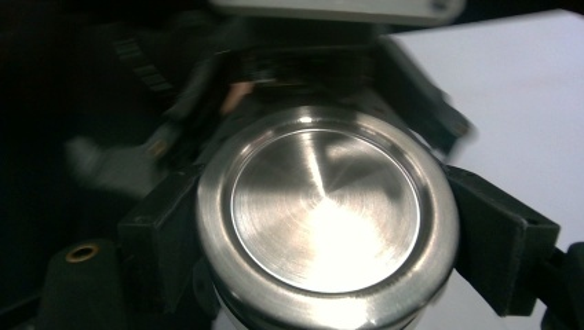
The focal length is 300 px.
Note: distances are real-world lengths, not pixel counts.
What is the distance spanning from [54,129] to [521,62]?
544 mm

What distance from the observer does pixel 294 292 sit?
2.55 inches

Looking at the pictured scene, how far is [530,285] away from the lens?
0.218 ft

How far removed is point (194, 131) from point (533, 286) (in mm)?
119

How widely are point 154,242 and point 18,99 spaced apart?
30.5cm

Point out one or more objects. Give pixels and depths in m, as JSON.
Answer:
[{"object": "lid", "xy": [324, 206], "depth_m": 0.077}]

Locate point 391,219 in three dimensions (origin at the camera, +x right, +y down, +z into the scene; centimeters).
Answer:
(2.5, 1.4, 7.5)

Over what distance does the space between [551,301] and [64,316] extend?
0.09 m

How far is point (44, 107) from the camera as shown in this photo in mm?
284

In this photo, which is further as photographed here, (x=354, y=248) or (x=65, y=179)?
(x=65, y=179)

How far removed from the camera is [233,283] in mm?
66

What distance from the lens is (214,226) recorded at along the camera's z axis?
0.07m

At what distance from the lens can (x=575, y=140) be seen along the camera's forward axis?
11.51 inches

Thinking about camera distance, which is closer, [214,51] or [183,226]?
[183,226]

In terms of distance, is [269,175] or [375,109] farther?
[375,109]

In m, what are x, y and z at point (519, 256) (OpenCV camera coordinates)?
(0.050, 0.020, 0.065)

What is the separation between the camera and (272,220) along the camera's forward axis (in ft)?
0.25

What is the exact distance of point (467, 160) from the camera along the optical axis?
29.2 centimetres
